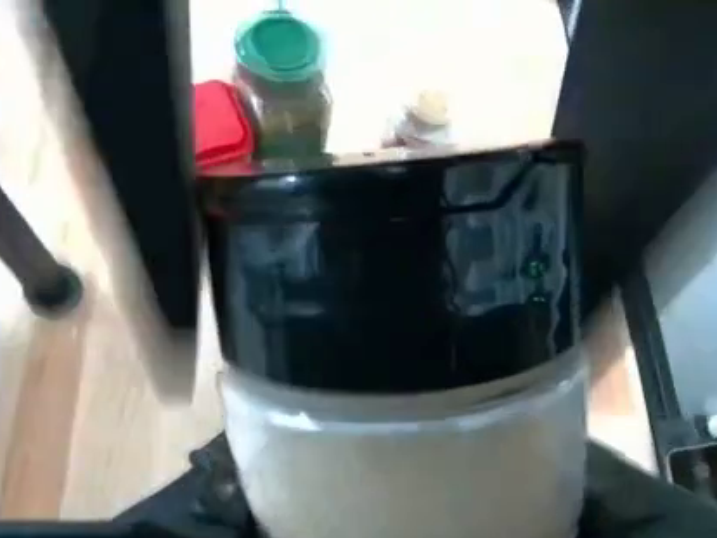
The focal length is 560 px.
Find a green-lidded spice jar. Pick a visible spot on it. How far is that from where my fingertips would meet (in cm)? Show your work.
Where the fingertips would meet: pixel (390, 413), depth ≈ 11.0 cm
Green-lidded spice jar: pixel (277, 44), depth ≈ 27.3 cm
Ahead = object depth - fingertip depth = 27.3 - 11.0 = 16.3 cm
Right of the fingertips ≈ -4.0 cm
Down from the fingertips ≈ -15.2 cm
Distance = sqrt(ahead^2 + right^2 + down^2) = sqrt(16.3^2 + (-4.0)^2 + (-15.2)^2) = 22.6 cm
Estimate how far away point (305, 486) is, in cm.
5.9
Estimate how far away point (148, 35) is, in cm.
6.3
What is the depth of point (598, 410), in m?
0.313
